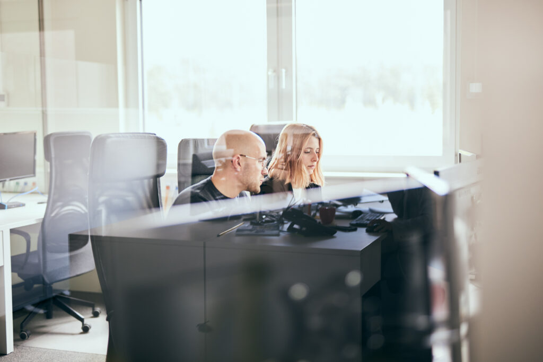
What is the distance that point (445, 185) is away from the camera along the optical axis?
5.38ft

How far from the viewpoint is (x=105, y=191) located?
2.16 m

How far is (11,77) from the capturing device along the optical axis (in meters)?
2.37

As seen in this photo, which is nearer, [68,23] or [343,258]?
[343,258]

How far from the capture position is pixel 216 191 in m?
1.87

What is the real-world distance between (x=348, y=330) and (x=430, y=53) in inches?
40.2

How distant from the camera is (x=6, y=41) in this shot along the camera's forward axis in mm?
2357

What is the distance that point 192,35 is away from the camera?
1995mm

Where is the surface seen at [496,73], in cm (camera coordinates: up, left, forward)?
(36, -76, 163)

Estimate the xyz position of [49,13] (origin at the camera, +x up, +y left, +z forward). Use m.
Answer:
(0.79, 1.04, 2.26)

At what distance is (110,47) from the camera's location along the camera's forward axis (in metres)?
2.10

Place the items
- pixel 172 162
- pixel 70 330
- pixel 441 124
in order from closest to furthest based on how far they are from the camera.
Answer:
pixel 441 124 → pixel 172 162 → pixel 70 330

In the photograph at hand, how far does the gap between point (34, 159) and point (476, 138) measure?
207 cm

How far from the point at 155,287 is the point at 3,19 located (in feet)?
5.06

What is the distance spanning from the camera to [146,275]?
1929mm

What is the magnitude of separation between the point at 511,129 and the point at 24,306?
2543 millimetres

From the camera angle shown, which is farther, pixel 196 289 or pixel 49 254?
pixel 49 254

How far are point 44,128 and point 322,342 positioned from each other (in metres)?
1.71

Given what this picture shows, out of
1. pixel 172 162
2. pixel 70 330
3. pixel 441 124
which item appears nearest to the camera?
pixel 441 124

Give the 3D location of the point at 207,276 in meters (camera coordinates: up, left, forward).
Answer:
(-0.37, 0.25, 1.84)

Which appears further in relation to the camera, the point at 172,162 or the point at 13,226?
the point at 13,226

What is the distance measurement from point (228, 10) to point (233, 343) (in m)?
1.31

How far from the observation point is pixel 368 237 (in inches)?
67.8
